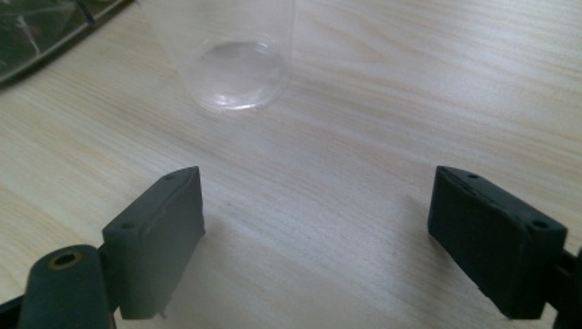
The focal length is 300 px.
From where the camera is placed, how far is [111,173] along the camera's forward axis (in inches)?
4.84

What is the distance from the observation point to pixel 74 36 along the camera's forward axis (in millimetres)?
159

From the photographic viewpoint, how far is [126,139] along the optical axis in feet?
0.430

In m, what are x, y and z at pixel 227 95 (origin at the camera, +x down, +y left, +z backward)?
(-0.030, 0.028, -0.131)

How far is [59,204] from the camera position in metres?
0.116

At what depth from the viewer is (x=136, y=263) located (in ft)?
0.198

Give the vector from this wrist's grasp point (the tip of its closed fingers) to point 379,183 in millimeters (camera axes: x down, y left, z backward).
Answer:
(1, -27, -6)

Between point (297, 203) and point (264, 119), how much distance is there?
0.140 feet

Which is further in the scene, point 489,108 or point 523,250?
point 489,108

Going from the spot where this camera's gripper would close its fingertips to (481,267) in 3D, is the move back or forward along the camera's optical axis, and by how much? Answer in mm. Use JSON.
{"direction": "back", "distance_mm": 40}

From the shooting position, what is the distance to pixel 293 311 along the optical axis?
0.098m

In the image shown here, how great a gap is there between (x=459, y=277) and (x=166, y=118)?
133 mm

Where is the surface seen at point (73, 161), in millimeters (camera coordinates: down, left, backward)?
(-1, 92, -126)

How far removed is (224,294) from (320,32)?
0.136 meters

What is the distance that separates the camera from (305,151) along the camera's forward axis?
127 mm

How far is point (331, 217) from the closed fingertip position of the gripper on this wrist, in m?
0.015

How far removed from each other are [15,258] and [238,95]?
102 mm

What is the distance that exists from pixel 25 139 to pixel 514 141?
0.212 metres

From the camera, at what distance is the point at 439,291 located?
10.0 centimetres

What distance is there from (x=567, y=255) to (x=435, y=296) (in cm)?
4.7

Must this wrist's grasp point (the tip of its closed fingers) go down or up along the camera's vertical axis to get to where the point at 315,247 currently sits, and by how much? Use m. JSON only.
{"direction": "down", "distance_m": 0.024}

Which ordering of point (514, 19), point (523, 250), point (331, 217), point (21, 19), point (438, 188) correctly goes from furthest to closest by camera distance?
point (514, 19), point (21, 19), point (331, 217), point (438, 188), point (523, 250)

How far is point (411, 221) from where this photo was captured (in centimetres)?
11.1

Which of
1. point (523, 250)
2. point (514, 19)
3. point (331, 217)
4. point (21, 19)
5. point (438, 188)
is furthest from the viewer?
point (514, 19)

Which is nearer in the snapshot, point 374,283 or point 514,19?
point 374,283

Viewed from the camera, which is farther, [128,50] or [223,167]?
[128,50]

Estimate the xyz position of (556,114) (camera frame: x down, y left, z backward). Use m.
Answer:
(-0.022, -0.119, -0.133)
